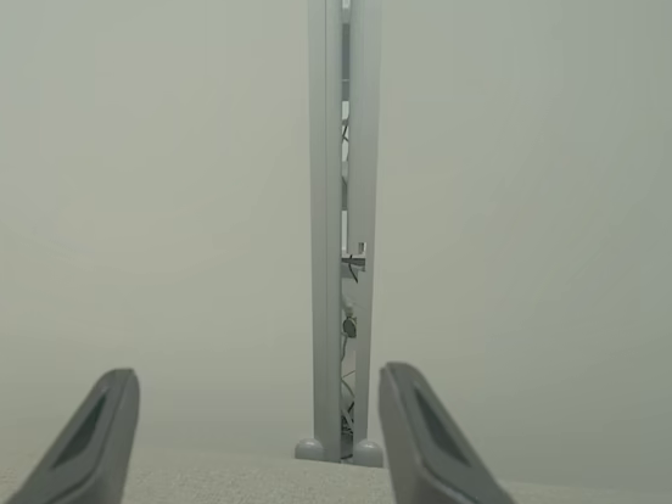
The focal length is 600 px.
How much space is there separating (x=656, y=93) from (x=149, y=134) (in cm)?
50.2

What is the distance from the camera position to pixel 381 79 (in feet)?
1.987

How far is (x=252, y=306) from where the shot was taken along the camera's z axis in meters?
0.691

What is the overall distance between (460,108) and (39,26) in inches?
17.82

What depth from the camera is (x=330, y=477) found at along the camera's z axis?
0.456 meters

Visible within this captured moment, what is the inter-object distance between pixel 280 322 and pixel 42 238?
0.306 m

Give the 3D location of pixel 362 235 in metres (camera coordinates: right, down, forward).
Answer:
(0.026, -0.017, 0.653)

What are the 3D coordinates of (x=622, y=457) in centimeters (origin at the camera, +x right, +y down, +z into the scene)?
(30.2, 22.0, 67.5)

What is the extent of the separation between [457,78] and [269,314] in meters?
0.318

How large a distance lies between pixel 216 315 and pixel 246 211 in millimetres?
132

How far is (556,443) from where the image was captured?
0.683 meters

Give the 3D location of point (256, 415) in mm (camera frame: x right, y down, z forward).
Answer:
(-99, 203, 726)

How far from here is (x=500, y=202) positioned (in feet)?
2.076

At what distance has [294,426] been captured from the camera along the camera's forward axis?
2.381ft

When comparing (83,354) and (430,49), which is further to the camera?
(83,354)

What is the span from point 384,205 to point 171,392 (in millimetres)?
350

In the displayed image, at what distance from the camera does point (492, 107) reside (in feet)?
1.998

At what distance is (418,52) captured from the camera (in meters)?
0.598

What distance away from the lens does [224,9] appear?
2.011 feet
